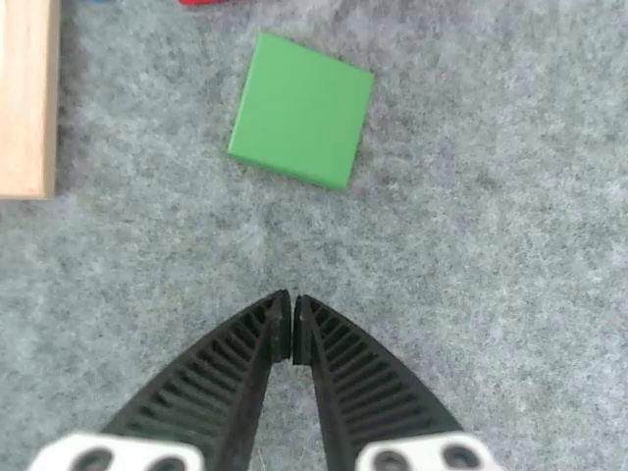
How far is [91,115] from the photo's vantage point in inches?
4.73

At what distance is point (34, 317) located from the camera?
115 mm

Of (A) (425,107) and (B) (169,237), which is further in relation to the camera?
(A) (425,107)

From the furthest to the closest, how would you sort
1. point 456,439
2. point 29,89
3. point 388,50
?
point 388,50
point 29,89
point 456,439

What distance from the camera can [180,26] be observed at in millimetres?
127

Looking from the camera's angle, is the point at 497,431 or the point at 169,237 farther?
the point at 497,431

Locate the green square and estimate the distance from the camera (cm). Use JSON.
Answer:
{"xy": [300, 110], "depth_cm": 12.3}

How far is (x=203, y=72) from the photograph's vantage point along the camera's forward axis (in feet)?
0.418

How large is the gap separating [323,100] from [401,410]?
0.082 meters

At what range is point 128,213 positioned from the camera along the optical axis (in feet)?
0.398

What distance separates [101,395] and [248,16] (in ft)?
0.373

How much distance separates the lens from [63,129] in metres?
0.118

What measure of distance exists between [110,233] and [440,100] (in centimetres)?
10.8

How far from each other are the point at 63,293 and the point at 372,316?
0.286 ft

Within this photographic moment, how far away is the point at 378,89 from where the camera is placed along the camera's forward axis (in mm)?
140

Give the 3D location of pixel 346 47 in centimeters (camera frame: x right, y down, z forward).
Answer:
(1.1, -5.7, 13.8)

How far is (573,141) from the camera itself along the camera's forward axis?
15.8 cm

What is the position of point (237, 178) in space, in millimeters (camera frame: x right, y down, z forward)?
(-21, -15, 129)
